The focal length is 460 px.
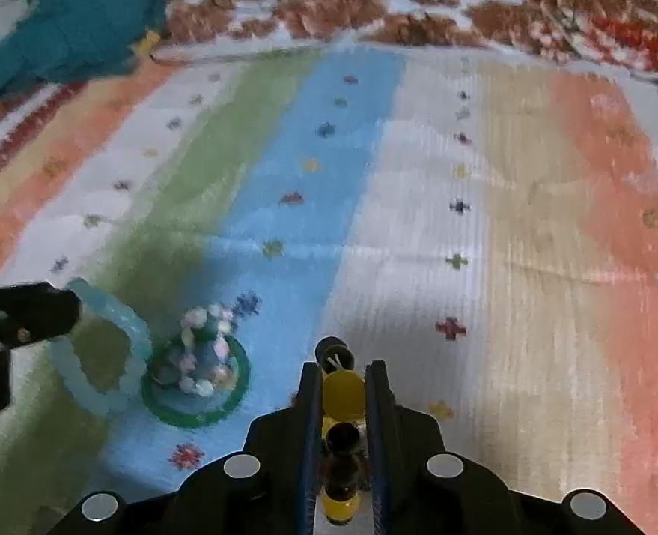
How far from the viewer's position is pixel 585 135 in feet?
1.423

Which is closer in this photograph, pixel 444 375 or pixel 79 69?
pixel 444 375

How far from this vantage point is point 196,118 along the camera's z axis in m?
0.515

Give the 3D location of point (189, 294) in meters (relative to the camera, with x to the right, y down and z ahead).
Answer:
(-0.105, 0.020, 0.336)

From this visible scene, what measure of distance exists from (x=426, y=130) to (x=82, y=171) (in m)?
0.384

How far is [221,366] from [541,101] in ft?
1.520

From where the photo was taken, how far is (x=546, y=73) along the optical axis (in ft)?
1.767

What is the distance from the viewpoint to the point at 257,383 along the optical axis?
28.1cm

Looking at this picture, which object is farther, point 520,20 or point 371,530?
point 520,20

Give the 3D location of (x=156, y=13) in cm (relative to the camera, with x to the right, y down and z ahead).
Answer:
(-34.7, -49.9, 76.7)

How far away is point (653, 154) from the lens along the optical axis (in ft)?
1.329

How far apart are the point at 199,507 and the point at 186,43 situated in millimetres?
823

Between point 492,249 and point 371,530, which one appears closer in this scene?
point 371,530

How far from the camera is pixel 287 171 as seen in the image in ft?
1.398

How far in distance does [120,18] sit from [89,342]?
696mm

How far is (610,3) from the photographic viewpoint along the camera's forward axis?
621 millimetres

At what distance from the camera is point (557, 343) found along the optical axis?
27.1cm
